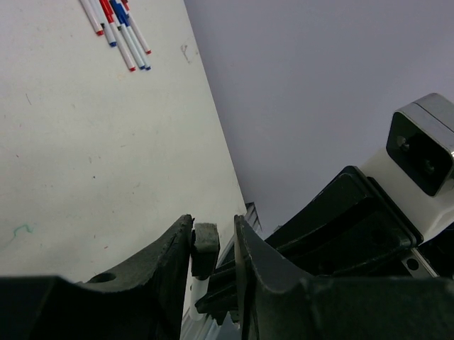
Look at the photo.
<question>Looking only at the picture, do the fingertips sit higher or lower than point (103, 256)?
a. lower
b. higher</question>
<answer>b</answer>
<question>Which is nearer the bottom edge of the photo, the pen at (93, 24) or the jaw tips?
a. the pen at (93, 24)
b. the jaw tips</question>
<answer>b</answer>
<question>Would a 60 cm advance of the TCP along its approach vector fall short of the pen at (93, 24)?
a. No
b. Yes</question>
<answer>a</answer>
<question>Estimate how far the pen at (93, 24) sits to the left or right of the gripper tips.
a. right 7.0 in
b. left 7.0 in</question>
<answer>b</answer>
